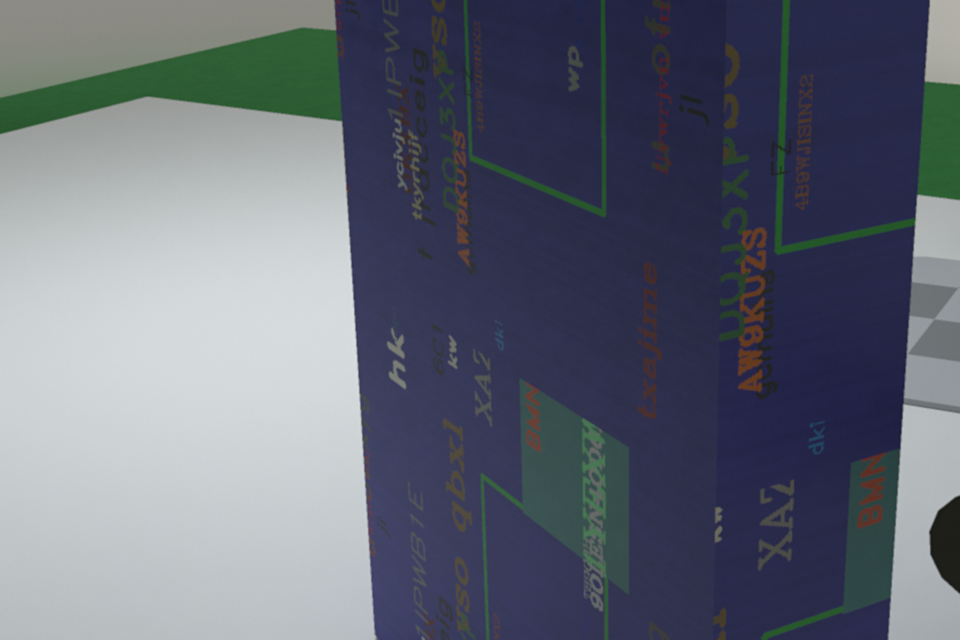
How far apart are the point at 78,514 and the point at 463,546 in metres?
0.239

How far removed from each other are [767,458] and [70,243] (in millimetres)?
743

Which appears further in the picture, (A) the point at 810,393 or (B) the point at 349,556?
(B) the point at 349,556

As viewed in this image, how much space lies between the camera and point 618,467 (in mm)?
367

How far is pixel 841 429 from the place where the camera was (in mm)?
345

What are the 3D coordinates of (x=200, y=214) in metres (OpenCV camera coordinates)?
(-0.190, -0.072, 1.054)

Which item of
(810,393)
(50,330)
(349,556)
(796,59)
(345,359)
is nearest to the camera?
(796,59)

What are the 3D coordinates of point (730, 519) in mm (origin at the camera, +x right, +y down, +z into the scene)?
(54, 43, 336)

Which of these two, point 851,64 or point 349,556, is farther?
point 349,556

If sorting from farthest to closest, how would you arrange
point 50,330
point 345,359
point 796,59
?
point 50,330 > point 345,359 > point 796,59

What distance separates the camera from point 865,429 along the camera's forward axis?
34.8 cm

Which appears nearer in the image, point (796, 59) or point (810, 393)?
point (796, 59)

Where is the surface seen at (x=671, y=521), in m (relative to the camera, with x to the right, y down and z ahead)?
(0.043, 0.045, 0.350)

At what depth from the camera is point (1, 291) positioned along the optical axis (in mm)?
911

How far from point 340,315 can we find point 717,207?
0.555m

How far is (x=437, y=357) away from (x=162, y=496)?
0.242 metres

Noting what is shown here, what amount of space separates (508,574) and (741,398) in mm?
127

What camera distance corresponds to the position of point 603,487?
375mm

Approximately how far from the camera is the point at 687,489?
1.122 feet

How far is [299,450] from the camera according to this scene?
2.252ft

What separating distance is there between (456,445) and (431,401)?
17 mm

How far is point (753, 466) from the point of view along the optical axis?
13.19 inches

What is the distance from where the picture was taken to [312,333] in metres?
0.827
